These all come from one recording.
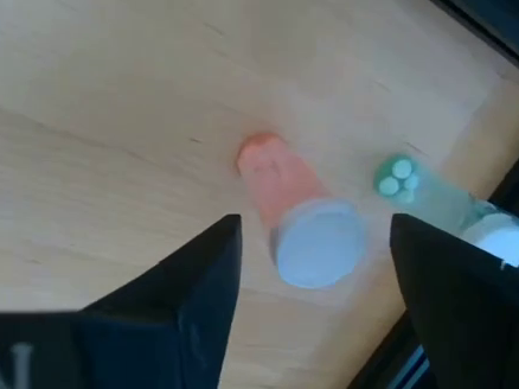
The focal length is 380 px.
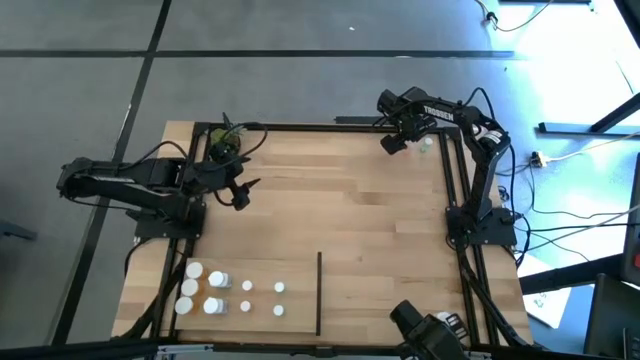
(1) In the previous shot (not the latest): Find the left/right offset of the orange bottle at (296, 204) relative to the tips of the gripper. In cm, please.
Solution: Left: 0.5cm
